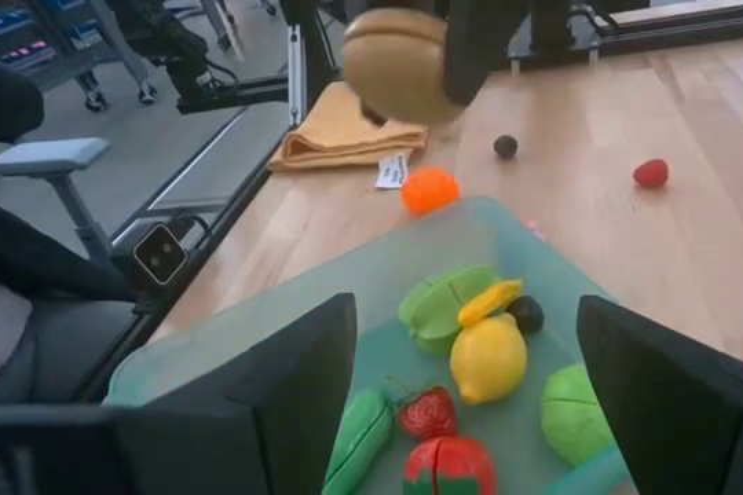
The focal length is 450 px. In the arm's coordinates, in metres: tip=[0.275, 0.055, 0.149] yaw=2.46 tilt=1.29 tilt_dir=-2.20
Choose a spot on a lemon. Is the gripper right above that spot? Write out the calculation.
Lemon: pixel (489, 360)
Going straight down, the gripper lands: below the image
Error right in the image: about -0.003 m
Error up in the image: about 0.081 m
Image right, in the arm's axes = (cos(yaw), sin(yaw)) = (cos(2.46), sin(2.46)) = (-0.777, 0.630)
Image up, in the arm's axes = (-sin(yaw), cos(yaw)) = (-0.630, -0.777)
Move = error right * image right + error up * image up = -0.003 * (-0.777, 0.630) + 0.081 * (-0.630, -0.777) = (-0.049, -0.065) m
New position = tip + move = (0.275, 0.055) + (-0.049, -0.065) = (0.226, -0.010) m
Distance to move = sqrt((-0.049)^2 + (-0.065)^2) = 0.081 m
Lined up (within 0.02 m)? 0.081 >= 0.02, so no
